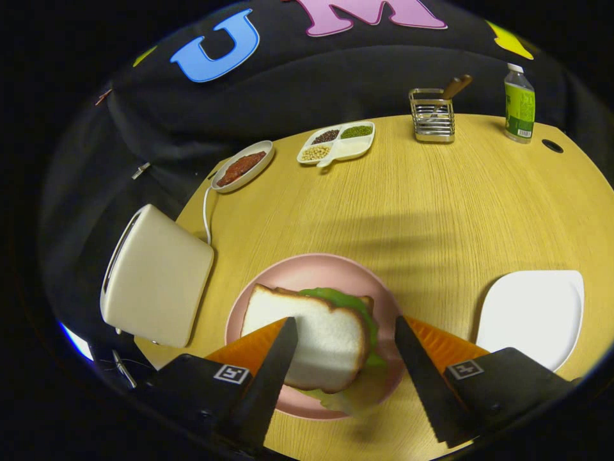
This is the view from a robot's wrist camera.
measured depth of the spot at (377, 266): 22 cm.
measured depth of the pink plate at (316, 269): 23 cm.
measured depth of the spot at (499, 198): 18 cm.
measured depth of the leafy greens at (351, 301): 18 cm.
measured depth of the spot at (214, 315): 28 cm.
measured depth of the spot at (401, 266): 20 cm.
